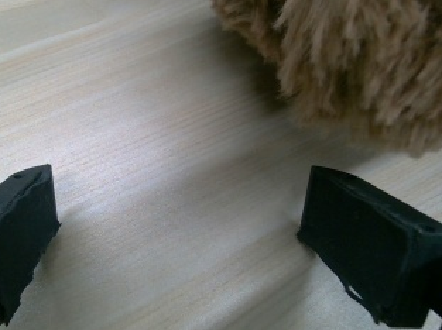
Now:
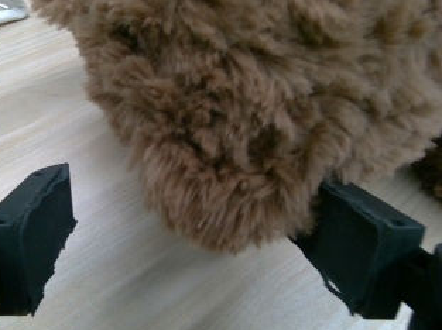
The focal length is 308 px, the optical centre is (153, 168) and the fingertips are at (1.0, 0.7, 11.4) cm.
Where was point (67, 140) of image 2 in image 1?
[137, 44]
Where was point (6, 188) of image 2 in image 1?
[63, 90]
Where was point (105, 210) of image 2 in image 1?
[169, 130]
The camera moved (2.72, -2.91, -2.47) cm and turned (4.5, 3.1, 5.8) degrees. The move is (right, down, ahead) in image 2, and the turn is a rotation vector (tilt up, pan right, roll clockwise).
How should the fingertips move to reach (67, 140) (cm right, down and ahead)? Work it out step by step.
Match in image 1: (137, 44)
Lens distortion: small
Without the rotation = (137, 44) rotated by (-4.5, -3.1, -5.8) degrees = (110, 74)
Disparity in y = 74 - 140 = -66 px
Pixels from centre = 74 - 168 = -94 px
Depth = (focal length * move down - pixels from centre * move ahead) / disparity = (308 * (-2.91) - (-94) * (-2.47)) / (-66) = (-896.28 - 232.18) / (-66) = -1128.46 / (-66) = 17.1 cm
Right of the camera = (x - centre x) * depth / focal length = (67 - 153) * 17.1 / 308 = -4.8 cm
Down from the camera = (y - centre y) * depth / focal length = (140 - 168) * 17.1 / 308 = -1.6 cm
Offset = (right, down, depth) - fingertips = (-4.8, -1.6, 17.1) - (1.0, 0.7, 11.4) = (-5.8, -2.3, 5.7) cm
Between the fingers? no
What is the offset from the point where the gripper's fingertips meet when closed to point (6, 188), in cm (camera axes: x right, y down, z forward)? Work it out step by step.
Match in image 1: (63, 90)
Lens distortion: small
Without the rotation = (63, 90) rotated by (-4.5, -3.1, -5.8) degrees = (40, 124)
Disparity in y = 124 - 188 = -64 px
Pixels from centre = 124 - 168 = -44 px
Depth = (focal length * move down - pixels from centre * move ahead) / disparity = (308 * (-2.91) - (-44) * (-2.47)) / (-64) = (-896.28 - 108.68) / (-64) = -1004.96 / (-64) = 15.7 cm
Right of the camera = (x - centre x) * depth / focal length = (6 - 153) * 15.7 / 308 = -7.5 cm
Down from the camera = (y - centre y) * depth / focal length = (188 - 168) * 15.7 / 308 = 1.0 cm
Offset = (right, down, depth) - fingertips = (-7.5, 1.0, 15.7) - (1.0, 0.7, 11.4) = (-8.5, 0.3, 4.3) cm
Between the fingers? no
